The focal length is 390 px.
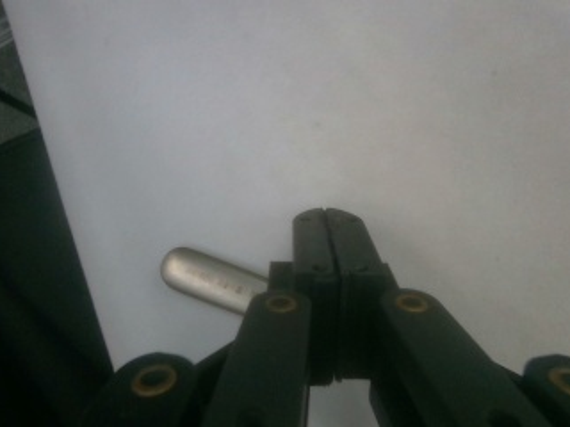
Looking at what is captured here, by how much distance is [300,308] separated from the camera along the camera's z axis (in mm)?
67

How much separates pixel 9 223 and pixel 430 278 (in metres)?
0.235

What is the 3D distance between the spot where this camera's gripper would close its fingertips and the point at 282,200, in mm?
17

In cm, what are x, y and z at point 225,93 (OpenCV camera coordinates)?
(-2.0, -4.1, 13.3)

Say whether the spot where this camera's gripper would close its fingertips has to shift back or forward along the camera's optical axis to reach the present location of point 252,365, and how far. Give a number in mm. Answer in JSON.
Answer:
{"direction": "back", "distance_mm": 58}

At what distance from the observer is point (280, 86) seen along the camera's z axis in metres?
0.130

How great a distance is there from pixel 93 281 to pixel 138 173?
0.038m

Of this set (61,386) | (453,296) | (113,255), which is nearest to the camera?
(453,296)

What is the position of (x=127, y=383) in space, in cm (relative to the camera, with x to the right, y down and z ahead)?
(-2.2, 2.4, 5.4)

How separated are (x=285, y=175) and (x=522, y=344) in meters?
0.079

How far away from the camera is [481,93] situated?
0.117 metres

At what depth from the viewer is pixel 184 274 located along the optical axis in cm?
11.6

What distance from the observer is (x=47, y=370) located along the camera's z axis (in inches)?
7.06

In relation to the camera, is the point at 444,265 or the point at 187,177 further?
the point at 187,177

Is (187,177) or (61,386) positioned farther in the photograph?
(61,386)

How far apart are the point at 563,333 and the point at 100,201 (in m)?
0.141

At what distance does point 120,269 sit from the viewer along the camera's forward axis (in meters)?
0.122

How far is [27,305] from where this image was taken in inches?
7.68

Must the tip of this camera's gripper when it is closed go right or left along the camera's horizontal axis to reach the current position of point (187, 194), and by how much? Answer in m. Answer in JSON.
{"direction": "left", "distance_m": 0.041}

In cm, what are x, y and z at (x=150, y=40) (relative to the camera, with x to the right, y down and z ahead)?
(-5.0, -6.5, 14.4)

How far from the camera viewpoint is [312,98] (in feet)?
0.415

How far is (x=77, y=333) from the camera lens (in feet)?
0.616

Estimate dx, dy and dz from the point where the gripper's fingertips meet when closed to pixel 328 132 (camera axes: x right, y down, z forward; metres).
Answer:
(0.004, -0.032, 0.010)

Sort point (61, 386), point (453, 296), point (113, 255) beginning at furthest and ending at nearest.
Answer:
point (61, 386) → point (113, 255) → point (453, 296)

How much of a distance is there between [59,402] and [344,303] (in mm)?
165

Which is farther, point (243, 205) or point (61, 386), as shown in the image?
point (61, 386)

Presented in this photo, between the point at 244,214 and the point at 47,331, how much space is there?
13.6cm
